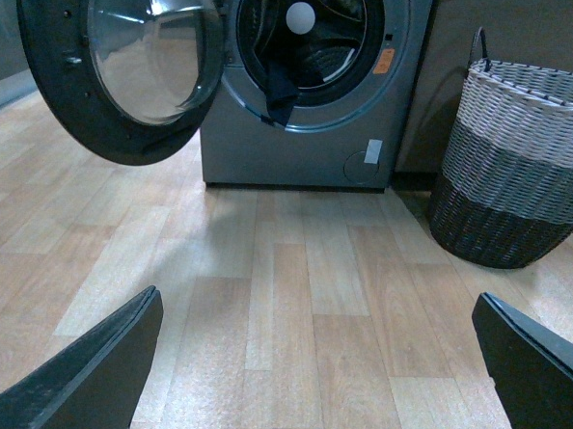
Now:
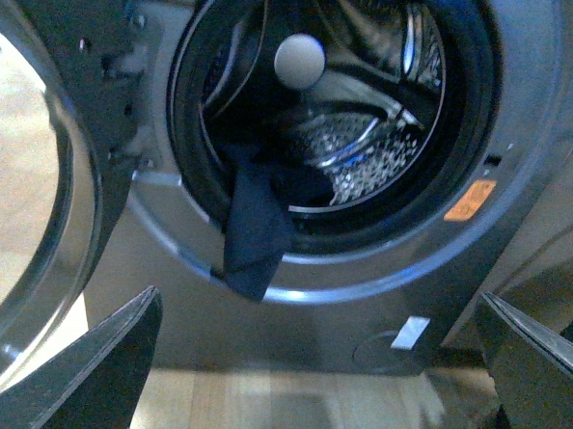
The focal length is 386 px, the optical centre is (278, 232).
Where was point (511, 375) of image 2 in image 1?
on the gripper
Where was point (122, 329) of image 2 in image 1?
on the gripper
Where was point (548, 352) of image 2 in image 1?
on the gripper
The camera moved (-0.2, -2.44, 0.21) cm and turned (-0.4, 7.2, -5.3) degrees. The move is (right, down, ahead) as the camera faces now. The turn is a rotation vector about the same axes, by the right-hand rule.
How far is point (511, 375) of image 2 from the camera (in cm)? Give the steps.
Match in image 1: it moves with the camera, so can't triangulate
Estimated depth ≈ 8.6 cm
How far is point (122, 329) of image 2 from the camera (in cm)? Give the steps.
Match in image 1: it moves with the camera, so can't triangulate
Estimated depth ≈ 8.0 cm
